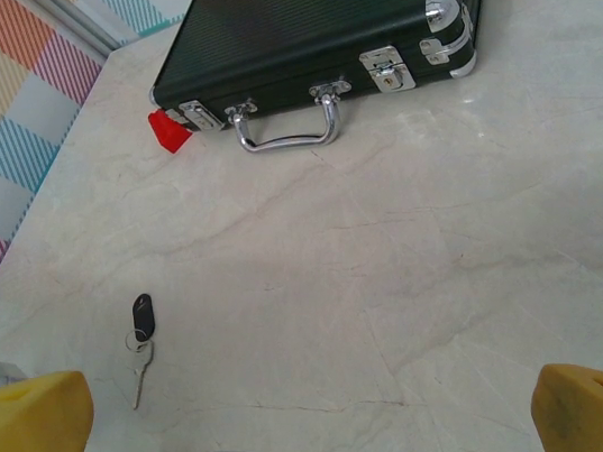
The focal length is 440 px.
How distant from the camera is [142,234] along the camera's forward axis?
1.474 ft

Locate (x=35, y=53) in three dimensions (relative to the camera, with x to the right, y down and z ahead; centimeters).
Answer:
(-43.3, -28.1, 71.4)

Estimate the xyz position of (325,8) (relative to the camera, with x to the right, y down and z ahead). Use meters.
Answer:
(0.017, -0.158, 0.318)

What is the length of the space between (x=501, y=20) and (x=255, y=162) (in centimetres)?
22.0

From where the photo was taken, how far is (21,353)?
0.48 m

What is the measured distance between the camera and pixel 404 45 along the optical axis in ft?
0.92

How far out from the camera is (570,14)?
0.916 feet

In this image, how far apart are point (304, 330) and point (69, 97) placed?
0.68 metres

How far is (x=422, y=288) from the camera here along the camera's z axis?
256 mm

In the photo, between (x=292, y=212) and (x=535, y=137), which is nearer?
(x=535, y=137)

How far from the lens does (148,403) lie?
13.44 inches

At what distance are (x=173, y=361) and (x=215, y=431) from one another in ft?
0.24

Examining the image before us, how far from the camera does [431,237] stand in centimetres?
26.7

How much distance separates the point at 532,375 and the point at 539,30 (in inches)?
8.64

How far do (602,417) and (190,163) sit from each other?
1.406 ft

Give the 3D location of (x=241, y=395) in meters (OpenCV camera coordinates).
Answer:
(-0.040, 0.114, 0.296)

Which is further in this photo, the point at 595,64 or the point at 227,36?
the point at 227,36

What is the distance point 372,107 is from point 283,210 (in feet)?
0.35

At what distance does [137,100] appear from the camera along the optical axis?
0.60 m

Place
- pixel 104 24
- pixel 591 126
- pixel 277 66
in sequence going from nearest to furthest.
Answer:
pixel 591 126 < pixel 277 66 < pixel 104 24

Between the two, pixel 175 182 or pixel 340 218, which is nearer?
pixel 340 218

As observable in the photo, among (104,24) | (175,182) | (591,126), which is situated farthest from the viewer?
(104,24)

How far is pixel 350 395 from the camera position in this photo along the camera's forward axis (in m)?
0.25
